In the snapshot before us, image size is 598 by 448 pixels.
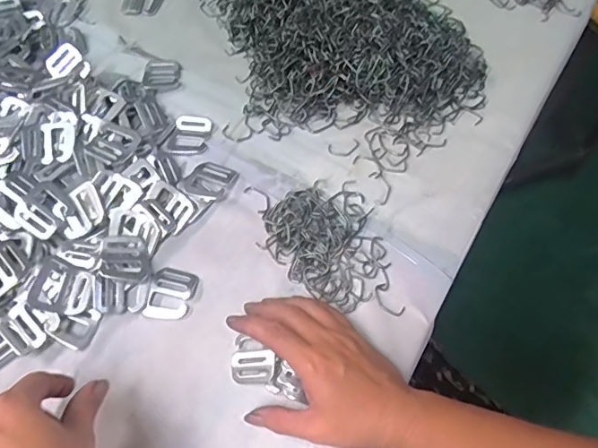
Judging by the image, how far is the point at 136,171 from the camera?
1.527 feet

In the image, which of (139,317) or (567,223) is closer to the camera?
(139,317)

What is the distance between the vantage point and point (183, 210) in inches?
18.16

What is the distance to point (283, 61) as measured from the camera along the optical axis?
1.715 feet

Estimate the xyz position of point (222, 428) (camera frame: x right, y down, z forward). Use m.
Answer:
(-0.059, 0.158, 0.384)

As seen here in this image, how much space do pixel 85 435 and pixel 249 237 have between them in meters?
0.216

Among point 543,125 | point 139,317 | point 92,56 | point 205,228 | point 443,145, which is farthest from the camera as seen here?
point 543,125

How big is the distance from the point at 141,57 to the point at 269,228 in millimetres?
266

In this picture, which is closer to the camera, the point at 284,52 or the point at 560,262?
the point at 284,52

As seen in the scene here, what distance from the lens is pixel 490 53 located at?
556 millimetres

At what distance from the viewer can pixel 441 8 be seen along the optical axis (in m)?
0.593

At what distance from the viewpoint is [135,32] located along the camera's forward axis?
0.591 metres

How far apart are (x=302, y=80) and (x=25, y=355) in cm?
36.2

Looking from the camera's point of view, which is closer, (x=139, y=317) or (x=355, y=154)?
(x=139, y=317)

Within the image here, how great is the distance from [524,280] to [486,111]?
97.1 cm

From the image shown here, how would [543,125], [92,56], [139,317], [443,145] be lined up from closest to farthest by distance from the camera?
[139,317], [443,145], [92,56], [543,125]

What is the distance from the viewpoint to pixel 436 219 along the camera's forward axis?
47.2 cm

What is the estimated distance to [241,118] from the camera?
0.521 metres

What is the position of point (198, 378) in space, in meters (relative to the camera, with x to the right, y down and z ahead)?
(-0.081, 0.125, 0.401)

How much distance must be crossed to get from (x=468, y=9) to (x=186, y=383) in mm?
519

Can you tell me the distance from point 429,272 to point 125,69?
391 millimetres

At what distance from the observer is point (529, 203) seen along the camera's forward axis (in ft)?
4.612

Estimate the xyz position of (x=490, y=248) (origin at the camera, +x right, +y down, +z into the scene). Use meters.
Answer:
(0.544, 0.070, 1.432)
